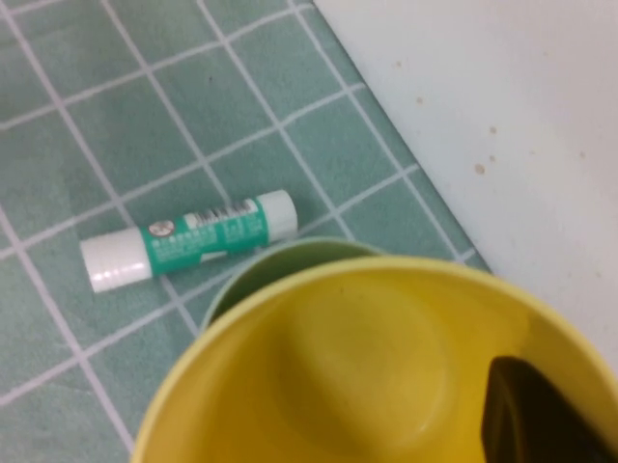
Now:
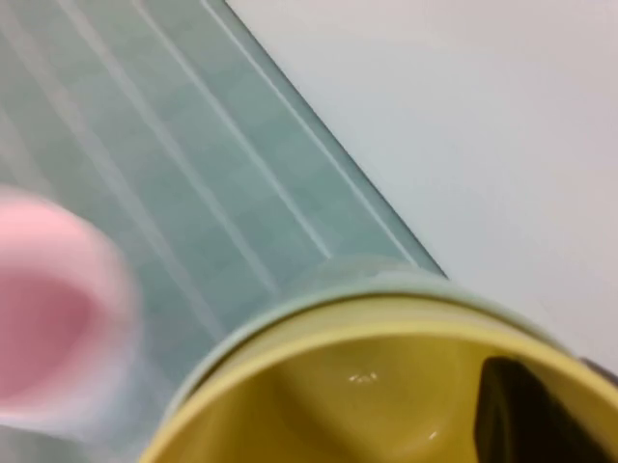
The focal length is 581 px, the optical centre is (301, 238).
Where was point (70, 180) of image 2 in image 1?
out of view
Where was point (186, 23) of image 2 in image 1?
out of view
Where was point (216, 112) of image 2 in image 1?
out of view
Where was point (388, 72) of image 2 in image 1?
out of view
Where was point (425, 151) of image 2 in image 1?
out of view
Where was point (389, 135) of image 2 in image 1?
out of view
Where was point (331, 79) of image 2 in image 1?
out of view
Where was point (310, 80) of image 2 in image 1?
out of view
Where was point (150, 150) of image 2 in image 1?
out of view
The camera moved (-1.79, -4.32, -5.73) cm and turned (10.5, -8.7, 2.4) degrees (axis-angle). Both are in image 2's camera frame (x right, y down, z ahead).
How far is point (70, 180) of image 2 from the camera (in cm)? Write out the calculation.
Match in image 1: out of view, so can't triangulate
Depth by eye ≈ 35.9 cm
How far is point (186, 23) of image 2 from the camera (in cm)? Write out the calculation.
Match in image 1: out of view, so can't triangulate
Depth by eye ≈ 42.1 cm
